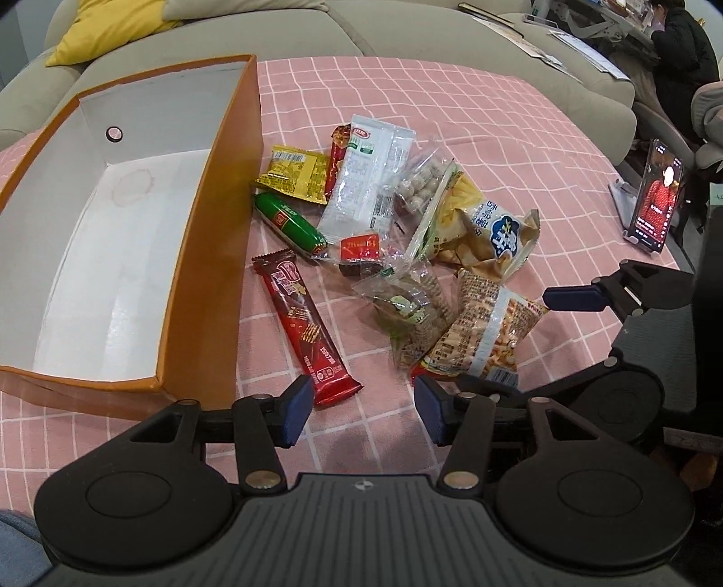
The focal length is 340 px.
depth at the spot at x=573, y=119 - 71.9 cm
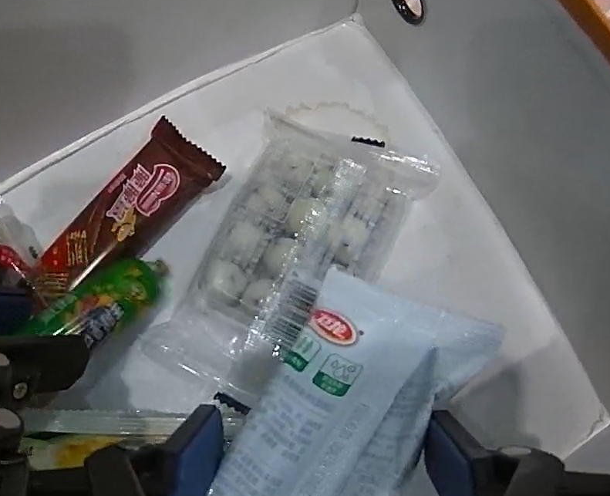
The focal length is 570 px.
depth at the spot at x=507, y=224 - 19.7 cm
